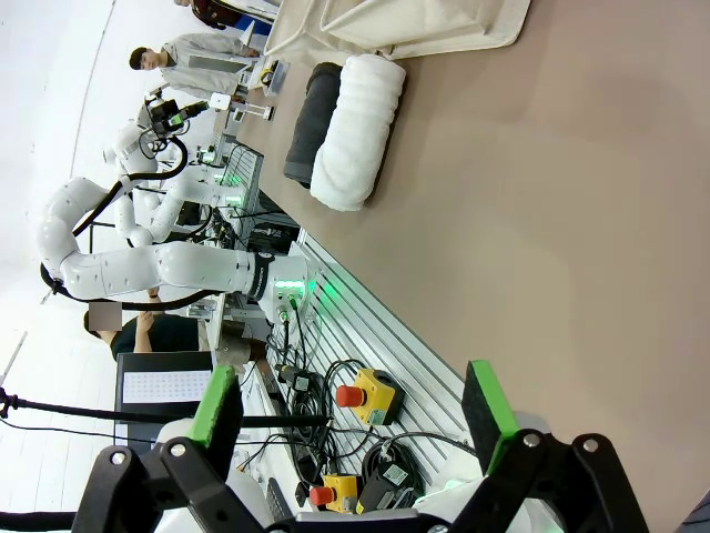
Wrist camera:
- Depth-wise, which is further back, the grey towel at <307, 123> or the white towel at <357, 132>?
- the grey towel
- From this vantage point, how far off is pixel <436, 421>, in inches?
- 23.3 inches
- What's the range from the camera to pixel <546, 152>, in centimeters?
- 30.6 centimeters
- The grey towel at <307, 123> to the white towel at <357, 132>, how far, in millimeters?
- 175 millimeters
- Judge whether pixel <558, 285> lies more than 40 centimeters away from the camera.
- no
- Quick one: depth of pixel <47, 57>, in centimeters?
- 340.3 centimeters
